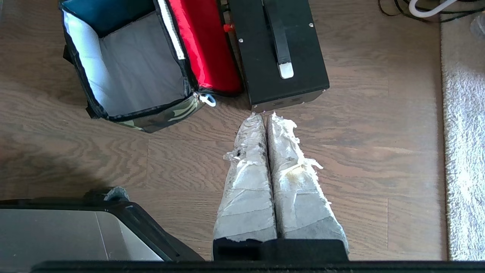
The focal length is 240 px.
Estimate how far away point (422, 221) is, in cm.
60.6
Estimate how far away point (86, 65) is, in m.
0.503
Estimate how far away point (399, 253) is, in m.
0.603
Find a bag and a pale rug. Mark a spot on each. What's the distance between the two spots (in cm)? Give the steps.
Bag: at (149, 51), depth ≈ 64.6 cm
Pale rug: at (462, 48), depth ≈ 62.6 cm
Offset in the image plane ≈ 82.3 cm
Depth offset = 64.6 − 62.6 = 2.0 cm
Distance = √(offset in the image plane² + depth offset²) = √(82.3² + 2.0²) = 82.3 cm
